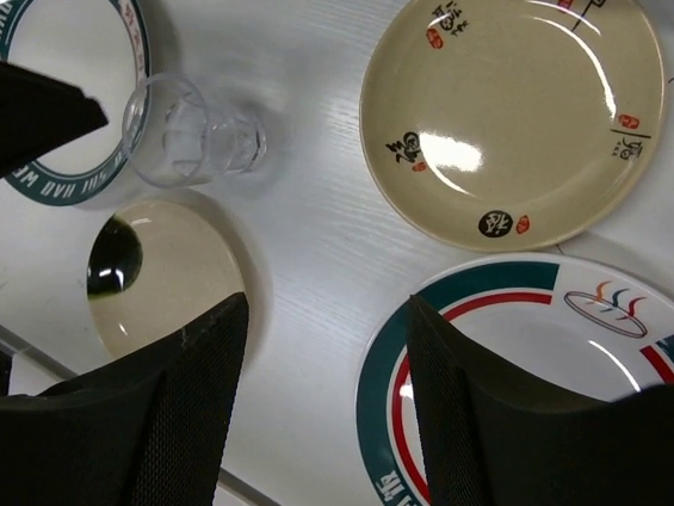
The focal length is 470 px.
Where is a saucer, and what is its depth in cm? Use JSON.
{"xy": [63, 20], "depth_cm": 37.3}
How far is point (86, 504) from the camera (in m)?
0.062
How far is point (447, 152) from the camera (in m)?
0.268
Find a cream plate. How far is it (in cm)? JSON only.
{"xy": [512, 105], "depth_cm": 25.2}
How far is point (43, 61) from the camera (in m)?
0.387
